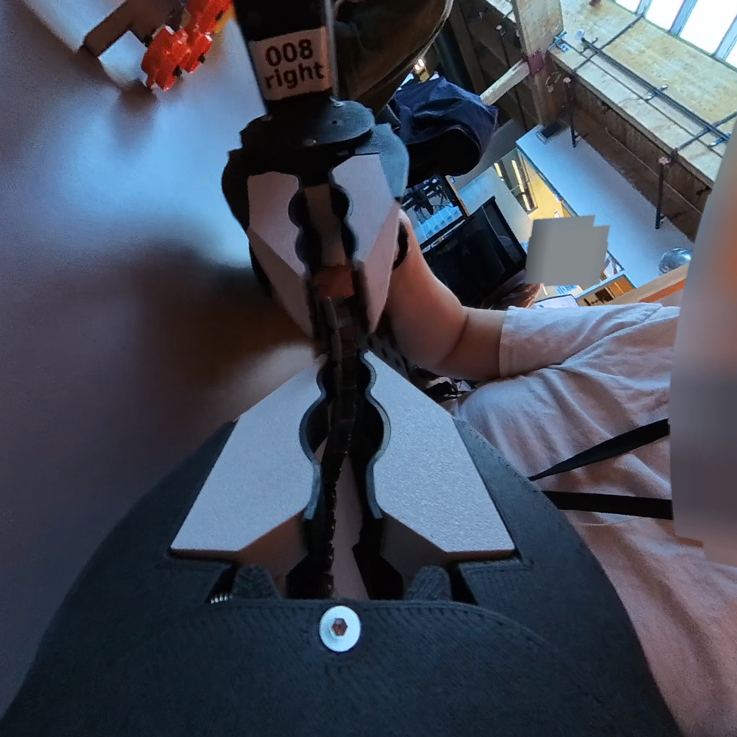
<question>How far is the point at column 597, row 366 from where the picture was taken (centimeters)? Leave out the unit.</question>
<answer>36.8</answer>
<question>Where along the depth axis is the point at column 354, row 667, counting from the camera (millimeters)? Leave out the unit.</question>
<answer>44</answer>
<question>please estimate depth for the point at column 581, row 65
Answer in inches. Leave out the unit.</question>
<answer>199.2</answer>
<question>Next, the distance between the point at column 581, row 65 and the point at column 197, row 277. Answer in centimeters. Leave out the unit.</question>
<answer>693.0</answer>
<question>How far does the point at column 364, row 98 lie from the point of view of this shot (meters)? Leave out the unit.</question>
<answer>0.938</answer>
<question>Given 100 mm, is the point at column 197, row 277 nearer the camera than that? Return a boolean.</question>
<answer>False</answer>
